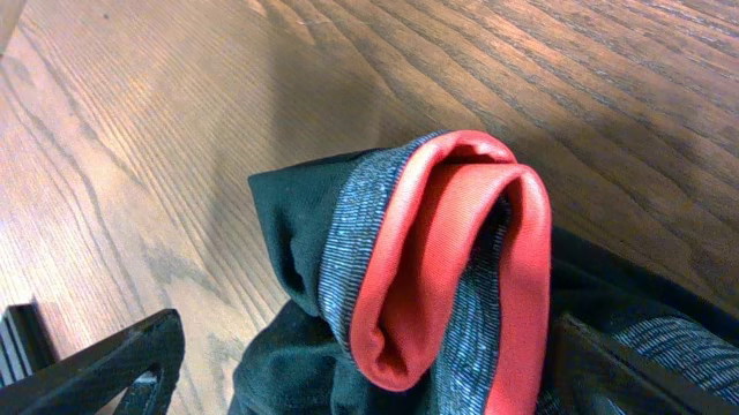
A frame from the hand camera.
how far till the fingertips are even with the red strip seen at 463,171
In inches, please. Approximately 0.4 inches.
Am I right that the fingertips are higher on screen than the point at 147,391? Yes.
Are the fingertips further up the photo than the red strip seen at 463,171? No.
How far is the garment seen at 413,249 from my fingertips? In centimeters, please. Distance is 2.8 centimeters.
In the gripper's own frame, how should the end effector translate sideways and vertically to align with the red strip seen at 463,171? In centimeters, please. You'd move 2.2 centimeters to the right and 4.3 centimeters up.
